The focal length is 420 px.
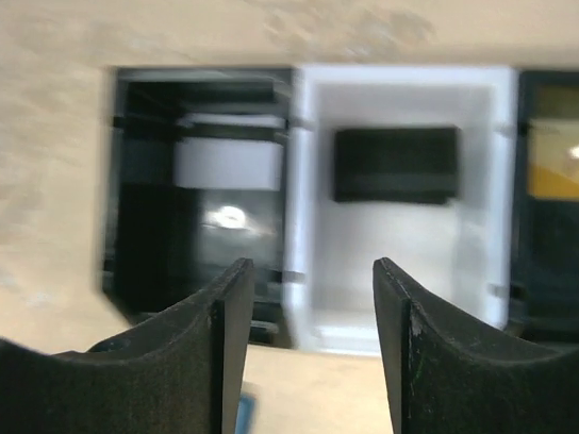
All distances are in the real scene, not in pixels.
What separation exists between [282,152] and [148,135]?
0.367 feet

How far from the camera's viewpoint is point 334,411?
31.1cm

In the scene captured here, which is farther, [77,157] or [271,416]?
[77,157]

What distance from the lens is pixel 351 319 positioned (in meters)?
0.309

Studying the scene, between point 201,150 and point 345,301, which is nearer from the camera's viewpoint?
point 345,301

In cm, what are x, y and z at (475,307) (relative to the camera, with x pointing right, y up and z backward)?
(10.6, -5.2, -23.1)

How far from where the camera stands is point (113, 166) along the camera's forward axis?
266 millimetres

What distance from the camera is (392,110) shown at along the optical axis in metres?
0.281

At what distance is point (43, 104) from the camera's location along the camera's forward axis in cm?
36.5

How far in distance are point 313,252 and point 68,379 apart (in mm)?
201

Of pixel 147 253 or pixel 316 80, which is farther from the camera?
pixel 147 253

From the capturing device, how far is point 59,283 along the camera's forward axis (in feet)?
1.174

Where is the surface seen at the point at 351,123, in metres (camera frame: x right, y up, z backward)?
(0.047, 0.070, -0.311)

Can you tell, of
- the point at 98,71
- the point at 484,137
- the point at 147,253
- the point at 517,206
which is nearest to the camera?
the point at 517,206

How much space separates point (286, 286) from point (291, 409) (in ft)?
0.435

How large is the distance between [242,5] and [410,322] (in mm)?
313

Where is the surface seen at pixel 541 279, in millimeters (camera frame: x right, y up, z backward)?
(180, -44, -285)

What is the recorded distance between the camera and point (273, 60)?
327 millimetres

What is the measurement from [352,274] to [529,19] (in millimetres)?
227

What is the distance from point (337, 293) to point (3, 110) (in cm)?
32.3

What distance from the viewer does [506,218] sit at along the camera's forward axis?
8.62 inches

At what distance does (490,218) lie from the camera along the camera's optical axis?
0.732 feet

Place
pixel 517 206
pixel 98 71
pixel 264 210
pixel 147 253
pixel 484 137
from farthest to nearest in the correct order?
pixel 98 71, pixel 264 210, pixel 147 253, pixel 484 137, pixel 517 206
